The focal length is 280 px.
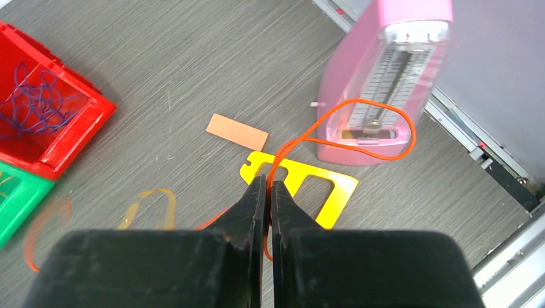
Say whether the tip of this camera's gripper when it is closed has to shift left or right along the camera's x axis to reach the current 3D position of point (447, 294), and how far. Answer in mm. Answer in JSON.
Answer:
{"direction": "right", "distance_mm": 22}

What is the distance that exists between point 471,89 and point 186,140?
1.173 feet

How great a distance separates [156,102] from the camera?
37.5 centimetres

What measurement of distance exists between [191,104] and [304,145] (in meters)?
0.159

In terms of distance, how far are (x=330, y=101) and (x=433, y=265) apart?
24.9 cm

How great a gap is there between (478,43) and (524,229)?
0.205 meters

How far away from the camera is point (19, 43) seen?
32.3cm

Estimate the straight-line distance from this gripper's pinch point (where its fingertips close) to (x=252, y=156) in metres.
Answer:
0.183

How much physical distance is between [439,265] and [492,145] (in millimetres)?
410

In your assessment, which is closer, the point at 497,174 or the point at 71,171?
the point at 497,174

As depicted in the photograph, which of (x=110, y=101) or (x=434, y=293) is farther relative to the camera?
(x=110, y=101)

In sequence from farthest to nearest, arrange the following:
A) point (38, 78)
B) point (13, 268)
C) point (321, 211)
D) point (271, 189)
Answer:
point (38, 78) > point (13, 268) > point (321, 211) > point (271, 189)

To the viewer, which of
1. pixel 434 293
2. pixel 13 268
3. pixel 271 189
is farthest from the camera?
pixel 13 268

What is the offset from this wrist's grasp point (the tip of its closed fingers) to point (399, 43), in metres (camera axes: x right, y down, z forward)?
(0.072, -0.078, 0.002)

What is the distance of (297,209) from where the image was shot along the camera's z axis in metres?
0.101

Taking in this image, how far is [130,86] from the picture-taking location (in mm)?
385

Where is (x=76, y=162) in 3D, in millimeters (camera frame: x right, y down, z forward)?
(-267, 10, 373)

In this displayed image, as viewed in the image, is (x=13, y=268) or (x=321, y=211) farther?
(x=13, y=268)

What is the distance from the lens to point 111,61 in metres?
0.396

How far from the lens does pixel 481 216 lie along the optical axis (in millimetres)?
305

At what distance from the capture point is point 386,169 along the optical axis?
12.82 inches

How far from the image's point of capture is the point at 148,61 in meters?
0.389

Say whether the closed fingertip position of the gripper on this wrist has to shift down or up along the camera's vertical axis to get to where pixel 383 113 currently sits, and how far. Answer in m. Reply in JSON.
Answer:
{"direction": "up", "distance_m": 0.051}

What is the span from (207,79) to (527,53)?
13.57 inches

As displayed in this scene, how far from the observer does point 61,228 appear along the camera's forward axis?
35.7cm

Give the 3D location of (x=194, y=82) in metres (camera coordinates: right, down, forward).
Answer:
(-0.108, -0.098, 0.375)

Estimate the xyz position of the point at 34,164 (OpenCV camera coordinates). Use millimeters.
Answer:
(-281, 11, 323)
